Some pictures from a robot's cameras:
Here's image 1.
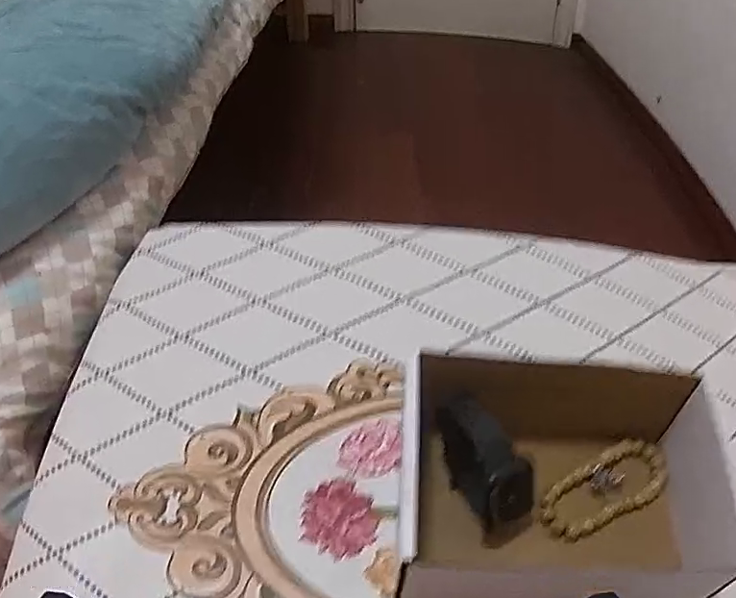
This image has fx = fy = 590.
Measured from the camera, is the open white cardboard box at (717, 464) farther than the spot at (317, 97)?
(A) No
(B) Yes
(A)
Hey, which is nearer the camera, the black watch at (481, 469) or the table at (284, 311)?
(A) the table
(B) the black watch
(B)
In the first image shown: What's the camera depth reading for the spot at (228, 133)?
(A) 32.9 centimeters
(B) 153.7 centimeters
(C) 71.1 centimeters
(B)
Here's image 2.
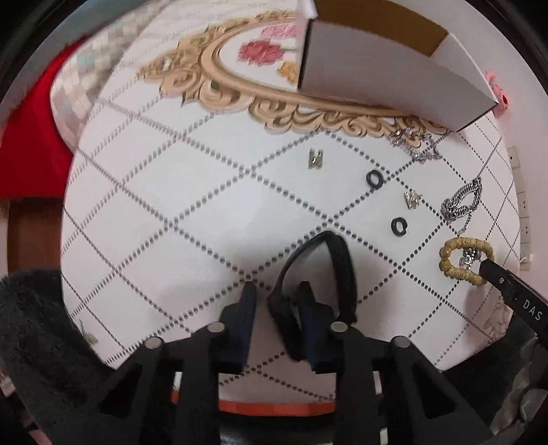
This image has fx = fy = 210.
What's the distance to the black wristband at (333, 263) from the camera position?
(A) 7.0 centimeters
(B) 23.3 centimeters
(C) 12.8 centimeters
(C)
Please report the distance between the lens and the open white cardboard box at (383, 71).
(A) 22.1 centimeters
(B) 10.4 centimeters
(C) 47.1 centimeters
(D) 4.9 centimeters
(B)
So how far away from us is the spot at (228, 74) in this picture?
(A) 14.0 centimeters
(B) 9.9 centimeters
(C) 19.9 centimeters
(A)
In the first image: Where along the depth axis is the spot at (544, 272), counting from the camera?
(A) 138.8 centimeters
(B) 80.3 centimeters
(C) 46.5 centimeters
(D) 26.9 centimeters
(C)
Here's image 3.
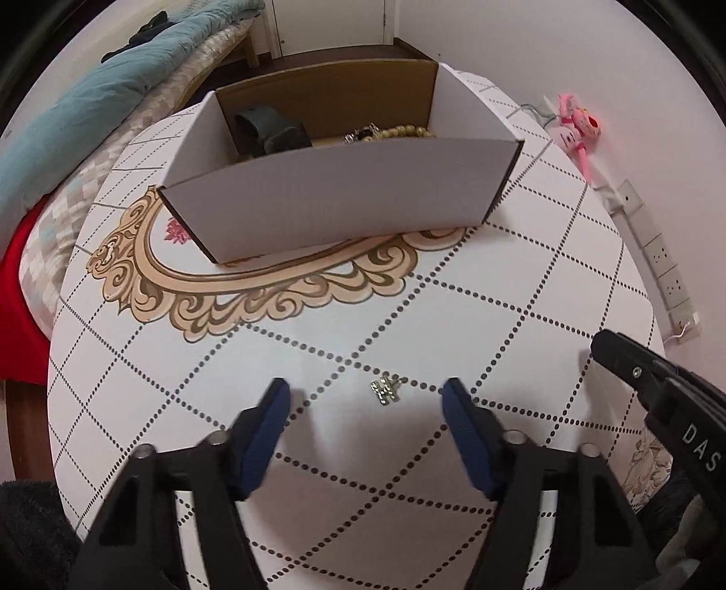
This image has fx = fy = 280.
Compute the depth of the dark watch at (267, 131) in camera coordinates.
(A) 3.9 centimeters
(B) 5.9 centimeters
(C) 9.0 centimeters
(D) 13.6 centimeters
(D)
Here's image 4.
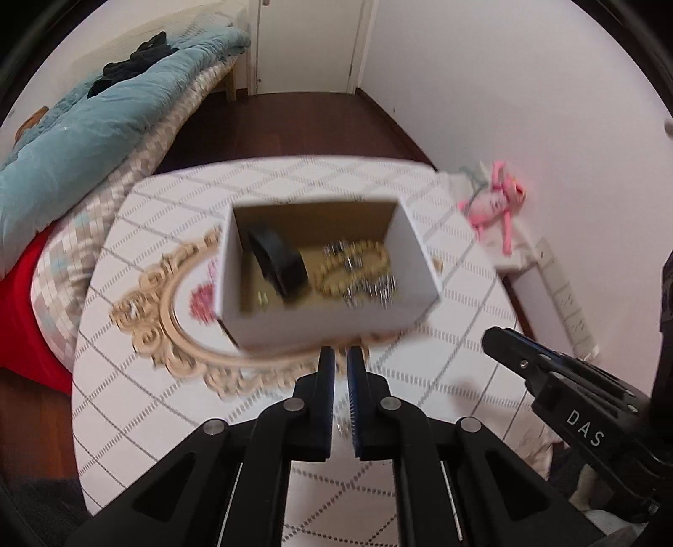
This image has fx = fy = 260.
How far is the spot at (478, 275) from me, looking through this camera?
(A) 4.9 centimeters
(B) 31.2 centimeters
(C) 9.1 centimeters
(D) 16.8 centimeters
(B)
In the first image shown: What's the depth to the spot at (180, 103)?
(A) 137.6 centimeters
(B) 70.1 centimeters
(B)
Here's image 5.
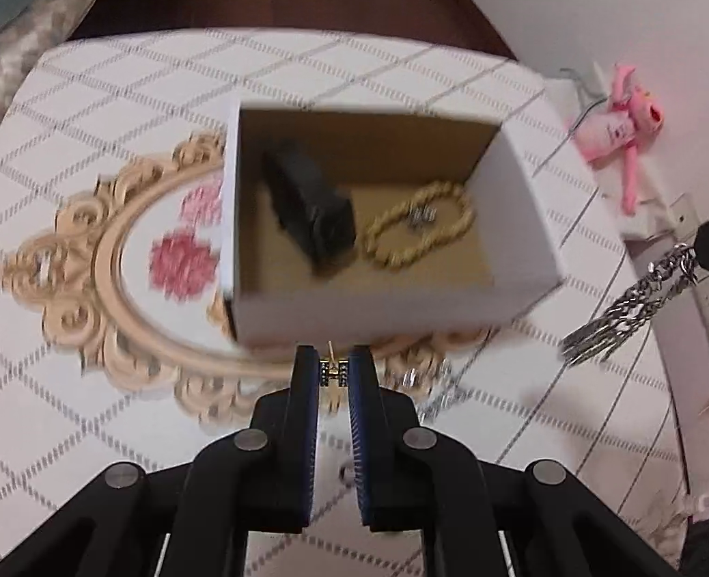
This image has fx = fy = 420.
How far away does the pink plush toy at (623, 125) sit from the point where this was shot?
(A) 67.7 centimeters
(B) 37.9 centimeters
(A)
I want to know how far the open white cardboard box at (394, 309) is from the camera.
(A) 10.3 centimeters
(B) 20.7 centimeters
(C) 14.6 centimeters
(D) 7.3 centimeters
(B)
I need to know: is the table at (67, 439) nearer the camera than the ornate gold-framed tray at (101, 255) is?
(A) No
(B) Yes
(B)
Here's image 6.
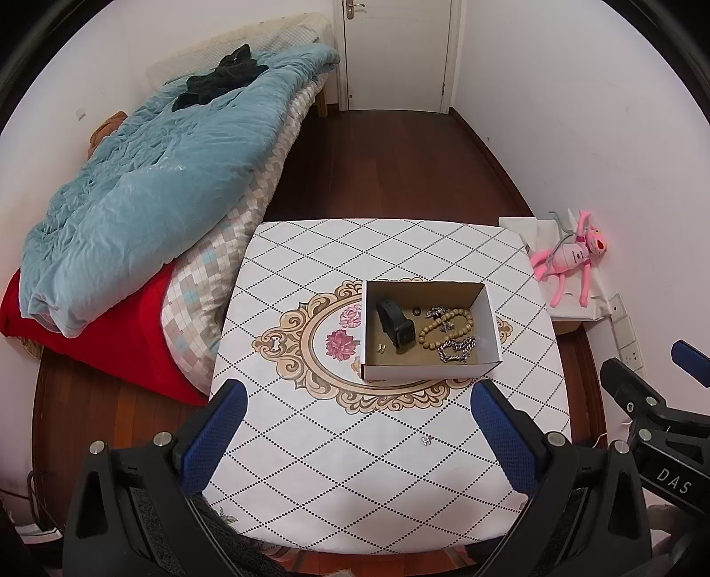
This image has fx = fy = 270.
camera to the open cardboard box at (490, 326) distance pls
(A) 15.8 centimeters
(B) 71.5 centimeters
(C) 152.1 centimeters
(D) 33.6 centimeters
(D)
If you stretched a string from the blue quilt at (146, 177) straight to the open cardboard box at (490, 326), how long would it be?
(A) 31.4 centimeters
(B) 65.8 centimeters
(B)
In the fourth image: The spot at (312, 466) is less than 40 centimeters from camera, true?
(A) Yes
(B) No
(A)
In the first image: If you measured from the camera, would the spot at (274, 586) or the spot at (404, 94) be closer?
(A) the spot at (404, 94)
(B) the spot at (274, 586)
(B)
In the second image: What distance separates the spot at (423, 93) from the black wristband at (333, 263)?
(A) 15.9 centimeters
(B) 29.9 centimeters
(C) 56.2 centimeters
(A)
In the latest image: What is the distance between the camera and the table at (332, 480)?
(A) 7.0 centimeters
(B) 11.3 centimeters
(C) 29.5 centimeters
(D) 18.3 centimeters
(C)
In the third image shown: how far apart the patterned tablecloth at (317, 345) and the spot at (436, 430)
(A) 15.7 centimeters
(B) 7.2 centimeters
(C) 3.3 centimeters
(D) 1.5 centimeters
(B)
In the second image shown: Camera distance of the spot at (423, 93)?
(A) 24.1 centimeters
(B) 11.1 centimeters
(B)
